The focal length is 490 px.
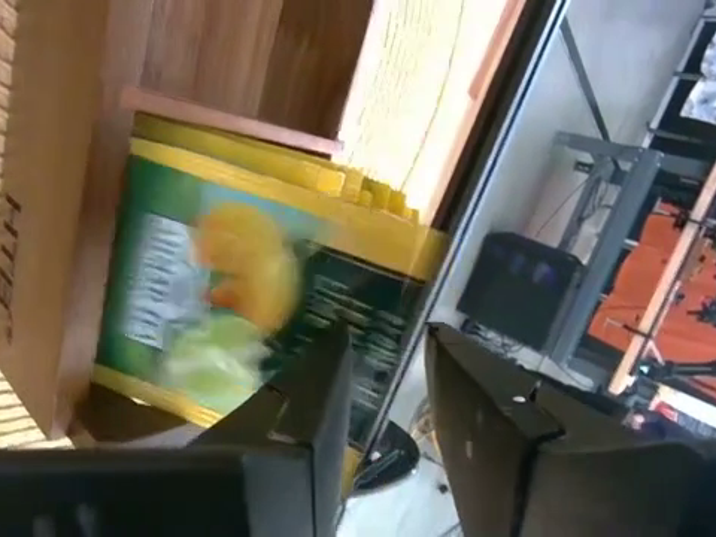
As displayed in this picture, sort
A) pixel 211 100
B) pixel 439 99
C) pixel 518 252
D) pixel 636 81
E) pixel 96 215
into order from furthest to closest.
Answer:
pixel 636 81, pixel 518 252, pixel 439 99, pixel 211 100, pixel 96 215

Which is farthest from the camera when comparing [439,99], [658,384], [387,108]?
[658,384]

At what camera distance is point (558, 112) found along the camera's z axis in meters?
2.500

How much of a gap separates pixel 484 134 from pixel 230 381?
24.9cm

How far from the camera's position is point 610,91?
2900 millimetres

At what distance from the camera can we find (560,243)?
285.1 cm

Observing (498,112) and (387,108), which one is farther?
(498,112)

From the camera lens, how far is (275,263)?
106 millimetres

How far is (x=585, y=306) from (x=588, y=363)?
46.0 cm

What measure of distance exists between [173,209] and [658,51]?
4.048 metres

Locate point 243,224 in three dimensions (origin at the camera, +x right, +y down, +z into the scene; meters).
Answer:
(-0.025, -0.010, 0.107)

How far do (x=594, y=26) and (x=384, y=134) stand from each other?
2.721 meters

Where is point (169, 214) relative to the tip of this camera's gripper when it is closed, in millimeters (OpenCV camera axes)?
(-52, -30, 1)

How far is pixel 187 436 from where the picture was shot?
0.118m

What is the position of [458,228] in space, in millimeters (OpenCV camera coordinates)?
(65, -26, 315)

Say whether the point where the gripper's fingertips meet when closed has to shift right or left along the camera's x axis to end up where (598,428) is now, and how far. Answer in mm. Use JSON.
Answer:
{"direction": "right", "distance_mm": 22}

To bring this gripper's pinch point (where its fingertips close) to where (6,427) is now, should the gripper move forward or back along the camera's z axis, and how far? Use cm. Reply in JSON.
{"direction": "forward", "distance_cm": 4.3}

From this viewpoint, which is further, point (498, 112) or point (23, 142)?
point (498, 112)

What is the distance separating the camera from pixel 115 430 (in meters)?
0.111

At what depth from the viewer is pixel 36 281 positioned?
0.115 m

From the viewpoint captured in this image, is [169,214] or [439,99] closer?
[169,214]

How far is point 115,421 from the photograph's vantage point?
11.3cm

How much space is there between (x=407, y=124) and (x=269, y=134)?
5.60 inches

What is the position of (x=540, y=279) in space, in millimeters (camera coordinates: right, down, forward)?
(893, 54, 2386)

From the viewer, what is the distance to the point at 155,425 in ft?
0.378

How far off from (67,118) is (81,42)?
16 millimetres

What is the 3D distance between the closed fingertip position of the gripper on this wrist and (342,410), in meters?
0.026
